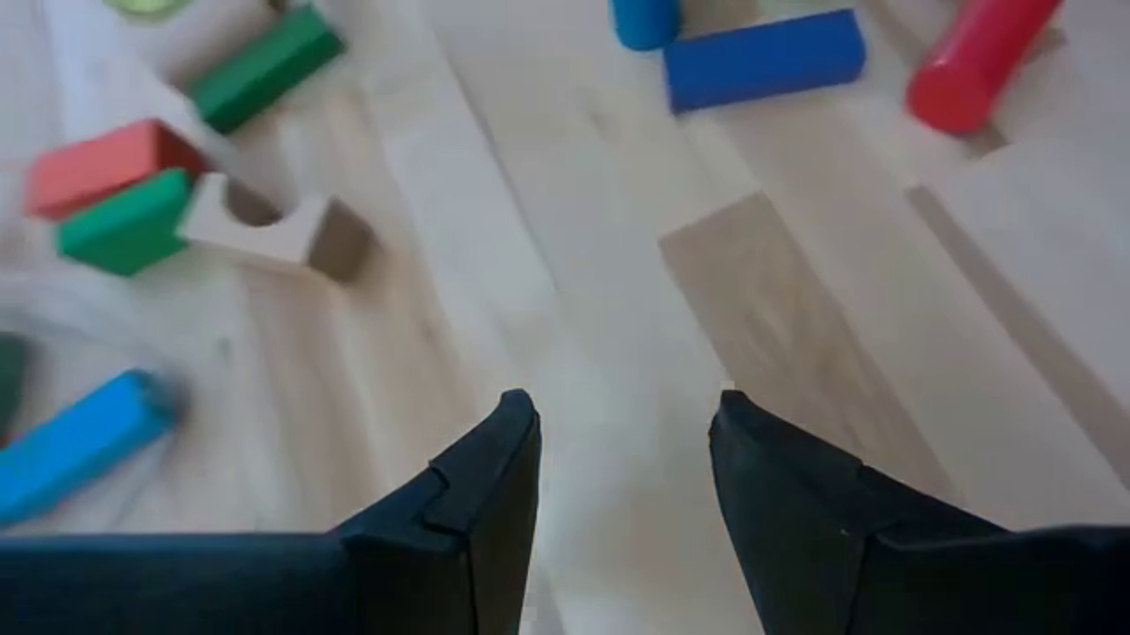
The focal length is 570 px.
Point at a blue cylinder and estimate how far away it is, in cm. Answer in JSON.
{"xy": [657, 32], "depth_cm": 24.0}
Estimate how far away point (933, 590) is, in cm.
4.9
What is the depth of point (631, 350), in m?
0.211
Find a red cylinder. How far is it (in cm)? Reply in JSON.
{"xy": [975, 59], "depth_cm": 19.3}
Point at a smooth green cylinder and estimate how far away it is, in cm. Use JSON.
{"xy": [241, 87], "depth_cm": 26.5}
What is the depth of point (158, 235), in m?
0.246
